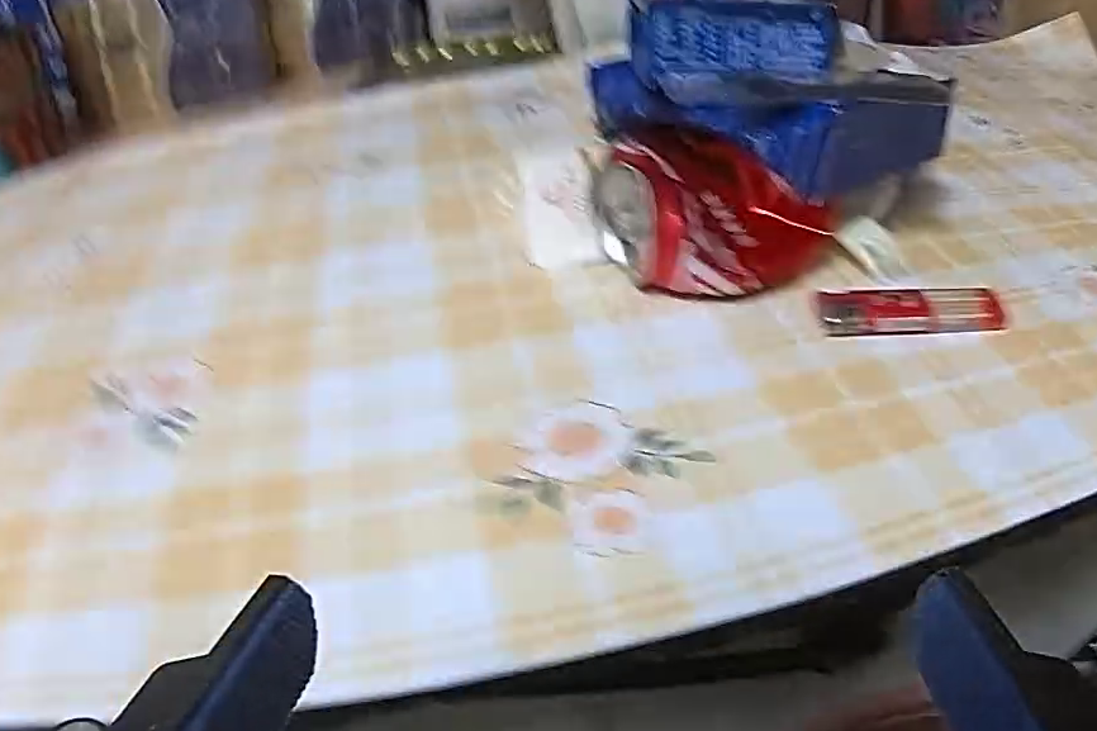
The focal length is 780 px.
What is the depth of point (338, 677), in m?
0.180
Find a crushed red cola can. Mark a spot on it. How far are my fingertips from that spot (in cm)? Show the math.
Where the fingertips would meet: at (607, 561), depth ~ 13.1 cm
Crushed red cola can: at (688, 210), depth ~ 30.5 cm
Ahead = object depth - fingertip depth = 30.5 - 13.1 = 17.4 cm
Right of the fingertips ~ 3.2 cm
Down from the fingertips ~ -9.3 cm
Distance = sqrt(ahead**2 + right**2 + down**2) = sqrt(17.4**2 + 3.2**2 + (-9.3)**2) = 20.0 cm
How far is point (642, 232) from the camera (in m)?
0.313
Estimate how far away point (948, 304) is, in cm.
30.4
